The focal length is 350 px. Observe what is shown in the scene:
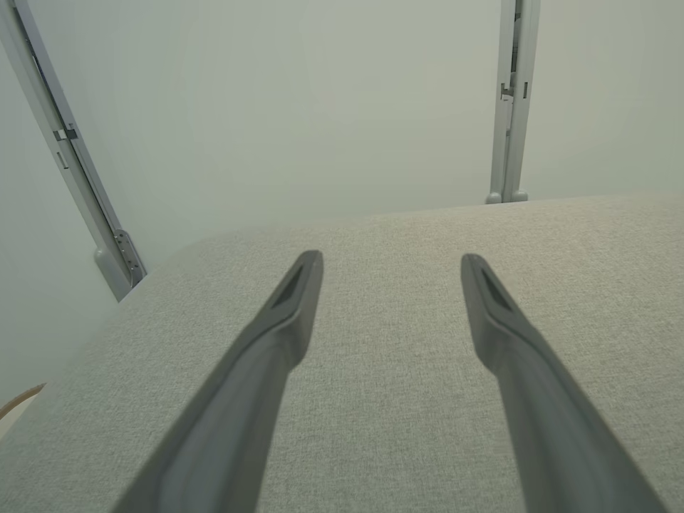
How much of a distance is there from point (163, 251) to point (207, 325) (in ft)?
2.399

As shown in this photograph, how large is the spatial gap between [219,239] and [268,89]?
1.350 feet

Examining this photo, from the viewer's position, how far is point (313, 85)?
76.4 cm

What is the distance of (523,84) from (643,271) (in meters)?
0.597

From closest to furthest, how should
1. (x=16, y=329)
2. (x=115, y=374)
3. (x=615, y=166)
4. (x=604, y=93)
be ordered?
(x=115, y=374) < (x=16, y=329) < (x=604, y=93) < (x=615, y=166)

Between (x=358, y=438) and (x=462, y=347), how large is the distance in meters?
0.105

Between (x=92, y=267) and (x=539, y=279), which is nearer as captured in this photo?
(x=539, y=279)

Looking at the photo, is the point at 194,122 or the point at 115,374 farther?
the point at 194,122

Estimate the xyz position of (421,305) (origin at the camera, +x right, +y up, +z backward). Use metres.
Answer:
(0.074, -0.045, -0.320)

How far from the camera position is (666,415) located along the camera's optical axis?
0.658 ft

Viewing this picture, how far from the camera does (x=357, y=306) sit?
1.093ft

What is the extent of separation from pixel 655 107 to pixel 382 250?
83.4 cm

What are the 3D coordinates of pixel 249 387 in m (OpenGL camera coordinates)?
(-0.017, -0.024, -0.068)

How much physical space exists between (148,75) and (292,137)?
0.323m

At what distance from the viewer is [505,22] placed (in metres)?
0.675

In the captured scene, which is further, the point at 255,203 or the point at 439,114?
the point at 255,203

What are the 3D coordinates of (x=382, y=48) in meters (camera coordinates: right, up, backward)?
(0.085, 0.442, -0.718)

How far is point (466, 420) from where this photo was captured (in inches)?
8.91

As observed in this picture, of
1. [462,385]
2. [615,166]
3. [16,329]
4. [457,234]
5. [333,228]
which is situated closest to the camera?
[462,385]

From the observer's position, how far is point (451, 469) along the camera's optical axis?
206 millimetres

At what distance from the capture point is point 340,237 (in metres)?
0.462

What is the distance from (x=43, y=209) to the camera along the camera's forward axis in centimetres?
70.1

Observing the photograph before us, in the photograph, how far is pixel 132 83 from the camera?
776mm
